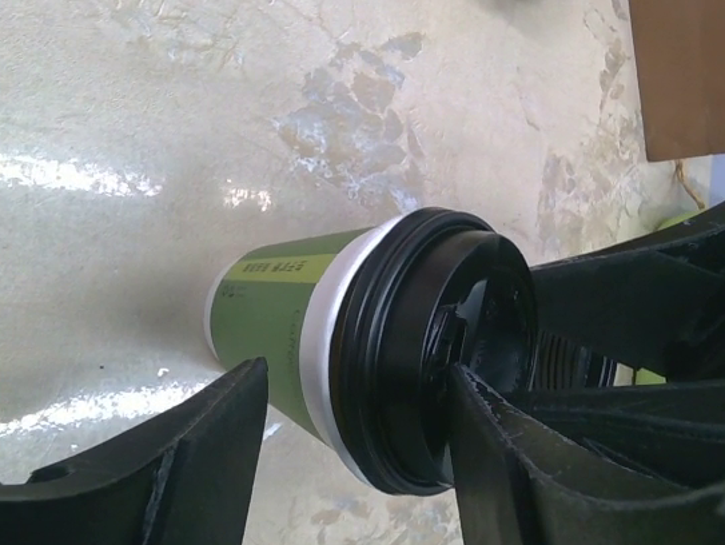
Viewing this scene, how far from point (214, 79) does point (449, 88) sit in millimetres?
154

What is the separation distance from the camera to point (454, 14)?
322mm

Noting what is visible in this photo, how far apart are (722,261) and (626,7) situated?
15.80 inches

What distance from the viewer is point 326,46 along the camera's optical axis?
26.4 centimetres

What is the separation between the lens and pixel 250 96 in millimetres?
238

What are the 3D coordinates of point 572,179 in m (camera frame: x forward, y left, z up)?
(0.423, -0.172, 0.076)

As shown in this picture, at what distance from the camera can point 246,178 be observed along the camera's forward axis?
0.239 meters

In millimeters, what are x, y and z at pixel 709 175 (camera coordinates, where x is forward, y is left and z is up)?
(642, -441, 123)

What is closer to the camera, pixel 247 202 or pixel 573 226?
pixel 247 202

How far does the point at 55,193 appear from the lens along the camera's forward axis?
19.2 centimetres

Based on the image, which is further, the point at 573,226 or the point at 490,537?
the point at 573,226

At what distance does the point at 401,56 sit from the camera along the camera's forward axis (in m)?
0.296

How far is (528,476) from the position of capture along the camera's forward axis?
2.81 inches

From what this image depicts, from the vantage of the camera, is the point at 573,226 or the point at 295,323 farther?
the point at 573,226

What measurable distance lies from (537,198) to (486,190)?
62 mm

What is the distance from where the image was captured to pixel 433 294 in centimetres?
13.4

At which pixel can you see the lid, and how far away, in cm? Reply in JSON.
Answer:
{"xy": [417, 346], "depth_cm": 13.0}

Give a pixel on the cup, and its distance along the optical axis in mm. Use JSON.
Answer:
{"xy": [275, 319], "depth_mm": 162}

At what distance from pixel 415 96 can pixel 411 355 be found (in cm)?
21.4
